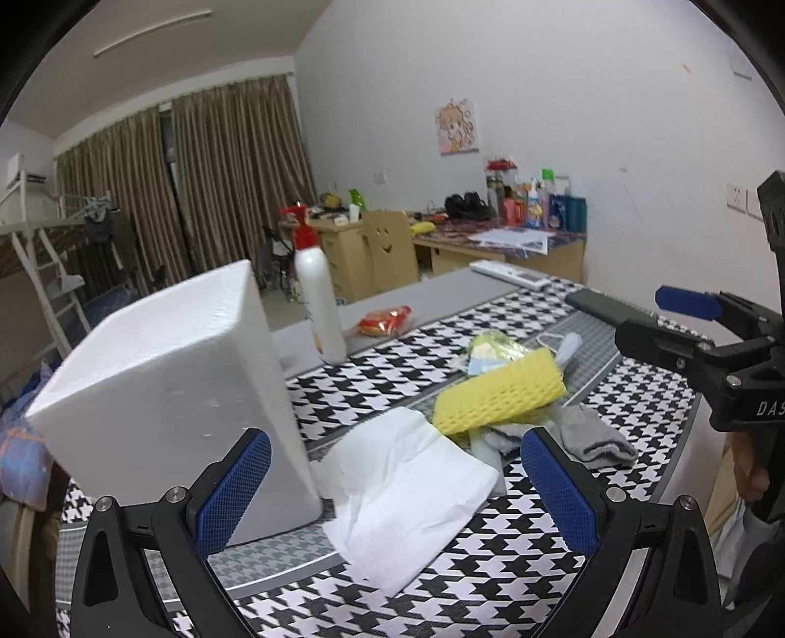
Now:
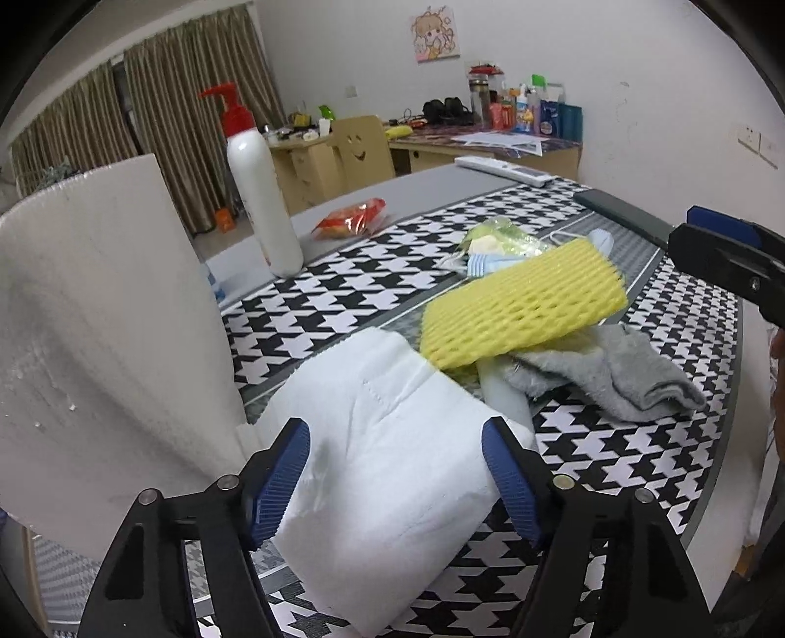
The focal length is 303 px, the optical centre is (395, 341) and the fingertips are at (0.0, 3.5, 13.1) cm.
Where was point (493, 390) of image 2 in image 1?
[478, 449]
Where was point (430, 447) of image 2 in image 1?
[435, 479]
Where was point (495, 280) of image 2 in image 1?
[485, 378]
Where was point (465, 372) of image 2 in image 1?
[461, 438]
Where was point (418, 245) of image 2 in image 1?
[435, 347]
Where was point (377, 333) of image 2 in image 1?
[405, 411]
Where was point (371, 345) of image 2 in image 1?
[401, 418]
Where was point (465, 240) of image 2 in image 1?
[470, 345]
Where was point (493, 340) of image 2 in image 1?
[477, 417]
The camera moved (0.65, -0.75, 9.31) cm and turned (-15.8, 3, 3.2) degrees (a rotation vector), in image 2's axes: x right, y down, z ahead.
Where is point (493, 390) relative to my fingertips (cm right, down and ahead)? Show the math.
Same point in image 1: (478, 449)
Lens distortion: too large to triangulate
Depth by eye ≈ 14.9 cm
Right of the camera ≈ 5.1 cm
Down from the camera ≈ 2.5 cm
Offset = (right, down, depth) - fingertips = (5.1, 2.5, 14.9) - (0.0, 3.5, 13.1) = (5.1, -1.0, 1.8) cm
Is that point where the fingertips would close? no
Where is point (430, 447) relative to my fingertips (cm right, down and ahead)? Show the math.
Same point in image 1: (435, 479)
Lens distortion: too large to triangulate
Depth by eye ≈ 12.5 cm
Right of the camera ≈ 1.5 cm
Down from the camera ≈ 4.6 cm
Offset = (right, down, depth) - fingertips = (1.5, 4.6, 12.5) - (0.0, 3.5, 13.1) = (1.5, 1.1, -0.6) cm
Is that point where the fingertips would close? yes
